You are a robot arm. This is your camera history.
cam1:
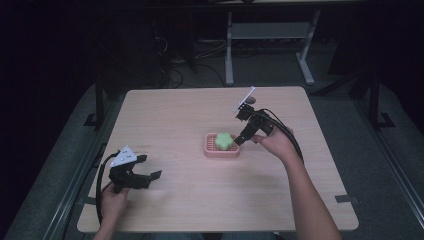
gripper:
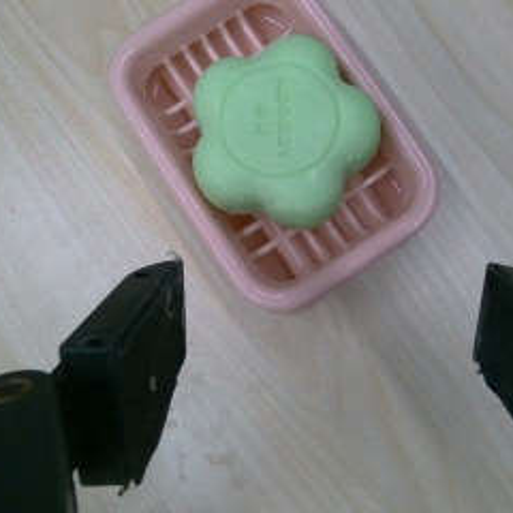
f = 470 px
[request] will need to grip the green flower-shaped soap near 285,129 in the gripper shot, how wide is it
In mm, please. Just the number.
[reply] 64
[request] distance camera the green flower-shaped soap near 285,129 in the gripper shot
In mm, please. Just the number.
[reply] 150
